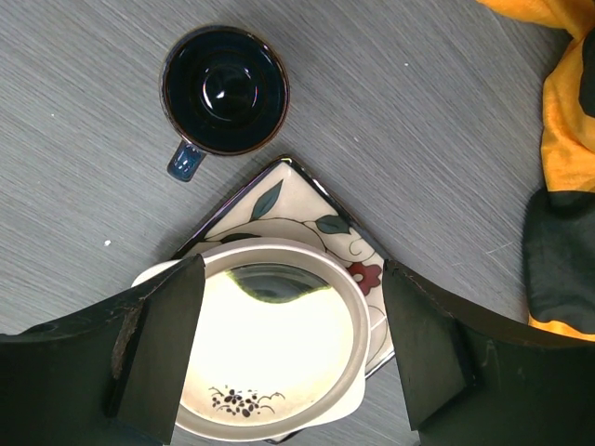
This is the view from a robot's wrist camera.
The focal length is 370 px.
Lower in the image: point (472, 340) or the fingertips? Point (472, 340) is lower in the image.
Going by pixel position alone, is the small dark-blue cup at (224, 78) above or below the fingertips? The small dark-blue cup at (224, 78) appears above the fingertips in the image.
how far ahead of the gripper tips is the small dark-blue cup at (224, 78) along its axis Something like 11.7 centimetres.
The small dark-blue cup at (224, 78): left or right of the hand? I'd say left.
